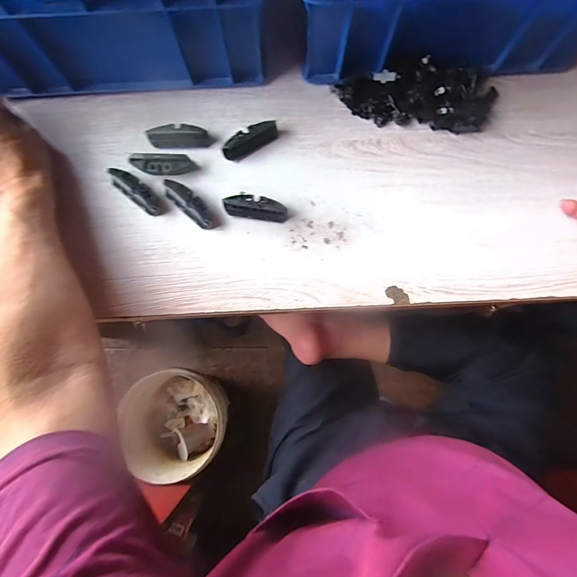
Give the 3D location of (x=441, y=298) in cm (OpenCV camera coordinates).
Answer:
(16.7, 1.1, 36.4)

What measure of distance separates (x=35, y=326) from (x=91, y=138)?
0.836 ft

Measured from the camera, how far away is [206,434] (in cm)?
97.7

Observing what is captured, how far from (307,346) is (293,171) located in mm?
268

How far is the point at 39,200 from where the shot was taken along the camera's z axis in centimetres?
33.5

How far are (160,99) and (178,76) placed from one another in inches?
1.49

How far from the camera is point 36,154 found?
36.6 cm

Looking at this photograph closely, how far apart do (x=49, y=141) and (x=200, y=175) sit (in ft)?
0.610

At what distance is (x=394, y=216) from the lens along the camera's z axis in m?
0.384

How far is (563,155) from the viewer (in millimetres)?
397

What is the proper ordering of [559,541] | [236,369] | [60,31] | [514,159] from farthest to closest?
1. [236,369]
2. [514,159]
3. [60,31]
4. [559,541]

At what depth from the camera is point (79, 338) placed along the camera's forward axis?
0.925 ft

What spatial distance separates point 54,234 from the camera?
0.332 metres

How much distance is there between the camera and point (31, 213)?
32.2cm

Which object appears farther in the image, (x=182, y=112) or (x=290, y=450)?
(x=290, y=450)

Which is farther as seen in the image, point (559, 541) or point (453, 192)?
point (453, 192)

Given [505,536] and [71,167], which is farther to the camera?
[71,167]

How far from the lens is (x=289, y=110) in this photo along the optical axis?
413 millimetres

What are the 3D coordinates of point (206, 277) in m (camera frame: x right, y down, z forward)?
(-0.091, -0.012, 0.372)

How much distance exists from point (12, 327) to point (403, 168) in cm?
41.1

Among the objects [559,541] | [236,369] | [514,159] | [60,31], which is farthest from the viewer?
[236,369]

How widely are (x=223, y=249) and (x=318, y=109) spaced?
0.693 feet

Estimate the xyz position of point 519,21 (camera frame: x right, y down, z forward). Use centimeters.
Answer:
(24.8, -28.7, 36.0)
